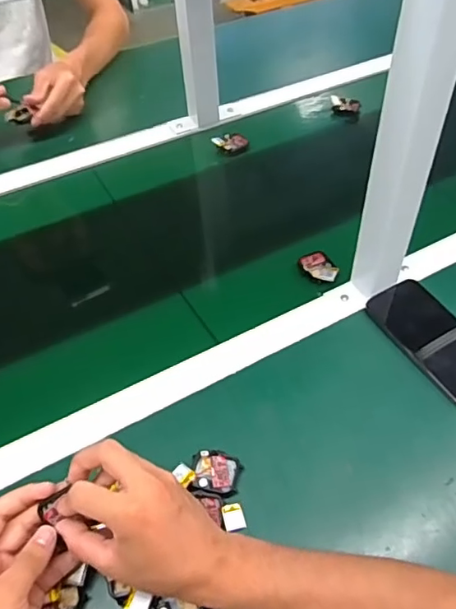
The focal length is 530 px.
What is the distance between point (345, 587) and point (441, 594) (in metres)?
0.065

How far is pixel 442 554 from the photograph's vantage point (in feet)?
1.405

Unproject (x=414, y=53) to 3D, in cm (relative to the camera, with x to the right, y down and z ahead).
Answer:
(14.4, -19.3, 40.6)

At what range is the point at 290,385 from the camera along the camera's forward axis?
1.748ft

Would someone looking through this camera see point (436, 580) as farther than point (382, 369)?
No

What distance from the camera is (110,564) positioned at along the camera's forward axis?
1.207 ft

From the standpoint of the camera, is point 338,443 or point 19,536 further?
point 338,443

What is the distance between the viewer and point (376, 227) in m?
0.530

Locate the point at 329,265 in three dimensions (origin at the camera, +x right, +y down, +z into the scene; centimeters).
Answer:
(12.3, -4.7, 63.5)

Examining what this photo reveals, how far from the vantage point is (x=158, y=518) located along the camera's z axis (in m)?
0.363

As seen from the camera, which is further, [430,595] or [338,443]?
[338,443]

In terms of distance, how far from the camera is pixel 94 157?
32.36 inches

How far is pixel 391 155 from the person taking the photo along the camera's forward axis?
471 mm

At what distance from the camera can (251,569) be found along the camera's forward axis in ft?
1.209

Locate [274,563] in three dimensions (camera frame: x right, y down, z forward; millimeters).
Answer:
(34, 188, 373)

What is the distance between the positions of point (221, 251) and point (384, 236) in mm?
537

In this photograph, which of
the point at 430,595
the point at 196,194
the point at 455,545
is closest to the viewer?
the point at 430,595

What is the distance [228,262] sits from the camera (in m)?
1.046

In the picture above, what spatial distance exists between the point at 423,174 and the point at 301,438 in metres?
0.273

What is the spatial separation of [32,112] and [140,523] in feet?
2.237

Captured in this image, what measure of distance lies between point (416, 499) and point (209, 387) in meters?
0.226

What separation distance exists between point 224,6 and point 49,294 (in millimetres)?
1804

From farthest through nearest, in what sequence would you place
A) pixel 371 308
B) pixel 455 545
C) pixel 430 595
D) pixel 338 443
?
pixel 371 308
pixel 338 443
pixel 455 545
pixel 430 595
